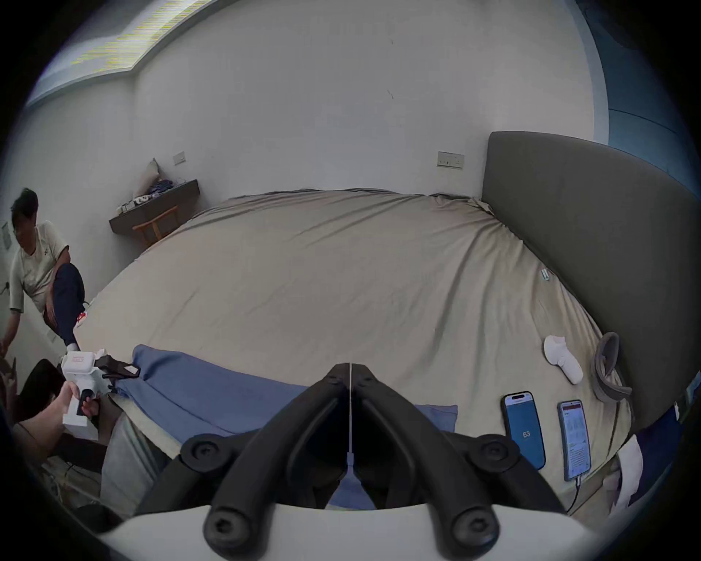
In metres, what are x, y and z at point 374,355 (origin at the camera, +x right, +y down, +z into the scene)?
(0.043, 0.133, 0.354)

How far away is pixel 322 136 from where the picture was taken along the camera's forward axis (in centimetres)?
111.9

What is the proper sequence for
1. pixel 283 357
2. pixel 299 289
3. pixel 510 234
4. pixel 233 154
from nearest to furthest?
pixel 283 357 < pixel 299 289 < pixel 510 234 < pixel 233 154

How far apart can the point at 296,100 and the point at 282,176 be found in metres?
0.56

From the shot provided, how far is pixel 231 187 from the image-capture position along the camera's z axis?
139.7cm

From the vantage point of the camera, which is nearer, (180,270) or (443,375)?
(443,375)

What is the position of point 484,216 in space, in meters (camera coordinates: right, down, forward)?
(0.739, -0.358, 0.958)

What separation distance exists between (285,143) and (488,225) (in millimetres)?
1333

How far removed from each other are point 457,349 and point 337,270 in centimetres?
35.9

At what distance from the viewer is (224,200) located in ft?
4.83

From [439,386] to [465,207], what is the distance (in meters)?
1.12

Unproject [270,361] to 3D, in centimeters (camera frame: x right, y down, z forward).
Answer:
(-14.6, 14.8, 34.4)

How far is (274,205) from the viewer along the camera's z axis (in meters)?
1.12

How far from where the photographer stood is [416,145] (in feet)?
3.53

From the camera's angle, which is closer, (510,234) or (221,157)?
(510,234)

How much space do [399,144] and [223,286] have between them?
123.4 centimetres

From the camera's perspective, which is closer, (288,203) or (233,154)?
(288,203)

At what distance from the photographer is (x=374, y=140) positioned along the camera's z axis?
1.10m

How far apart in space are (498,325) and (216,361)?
60.1cm

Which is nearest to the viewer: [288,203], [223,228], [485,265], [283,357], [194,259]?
[283,357]

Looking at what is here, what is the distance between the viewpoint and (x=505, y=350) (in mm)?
330

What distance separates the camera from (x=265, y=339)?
0.38 meters

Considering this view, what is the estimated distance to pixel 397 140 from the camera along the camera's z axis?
3.541ft
